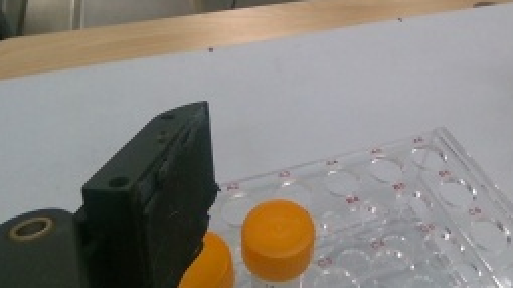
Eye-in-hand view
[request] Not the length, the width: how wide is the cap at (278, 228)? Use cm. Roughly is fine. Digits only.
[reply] 2
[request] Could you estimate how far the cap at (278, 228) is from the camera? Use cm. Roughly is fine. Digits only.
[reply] 12
